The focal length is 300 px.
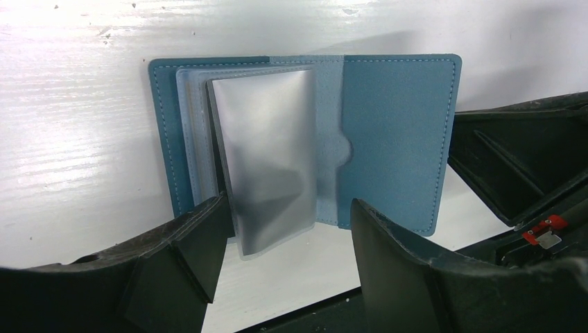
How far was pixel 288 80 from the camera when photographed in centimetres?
14.8

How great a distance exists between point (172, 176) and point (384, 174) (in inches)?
4.55

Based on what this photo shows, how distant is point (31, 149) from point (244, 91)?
9.7 cm

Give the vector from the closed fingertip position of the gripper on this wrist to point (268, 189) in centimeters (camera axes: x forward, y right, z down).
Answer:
(0.9, -1.1, -0.7)

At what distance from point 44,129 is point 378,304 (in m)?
0.153

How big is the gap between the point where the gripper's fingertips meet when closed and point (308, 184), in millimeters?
28

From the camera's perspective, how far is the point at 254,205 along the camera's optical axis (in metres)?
0.156

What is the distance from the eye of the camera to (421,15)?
18.2cm

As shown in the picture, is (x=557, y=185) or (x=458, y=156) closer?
(x=557, y=185)

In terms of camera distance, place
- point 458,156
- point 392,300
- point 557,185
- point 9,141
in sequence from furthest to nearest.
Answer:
point 458,156 → point 557,185 → point 9,141 → point 392,300

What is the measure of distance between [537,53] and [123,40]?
0.926 ft

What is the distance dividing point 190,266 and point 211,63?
0.096 meters

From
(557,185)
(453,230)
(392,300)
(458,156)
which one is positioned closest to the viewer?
(392,300)

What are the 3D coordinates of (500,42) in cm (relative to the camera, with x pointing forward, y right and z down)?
(21.3, 14.5, -9.1)

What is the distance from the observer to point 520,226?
6.22 inches

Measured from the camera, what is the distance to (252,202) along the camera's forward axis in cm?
15.5

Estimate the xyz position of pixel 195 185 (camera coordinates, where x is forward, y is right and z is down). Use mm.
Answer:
(153, -52, 8)

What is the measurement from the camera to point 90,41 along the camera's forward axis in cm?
12.6

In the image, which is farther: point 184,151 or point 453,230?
point 453,230

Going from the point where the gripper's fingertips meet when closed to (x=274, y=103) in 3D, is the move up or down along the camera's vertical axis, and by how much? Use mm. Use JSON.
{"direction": "up", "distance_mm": 49}

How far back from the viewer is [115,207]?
0.153 m

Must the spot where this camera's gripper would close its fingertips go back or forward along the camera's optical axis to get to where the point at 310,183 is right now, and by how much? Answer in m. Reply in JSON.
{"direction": "forward", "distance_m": 0.025}

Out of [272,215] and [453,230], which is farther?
[453,230]

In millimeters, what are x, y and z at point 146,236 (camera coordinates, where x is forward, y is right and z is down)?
(92, -47, 21)

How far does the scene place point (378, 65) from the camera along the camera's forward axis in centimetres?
15.3

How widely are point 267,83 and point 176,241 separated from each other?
0.085 metres

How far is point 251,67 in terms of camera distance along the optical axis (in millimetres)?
146
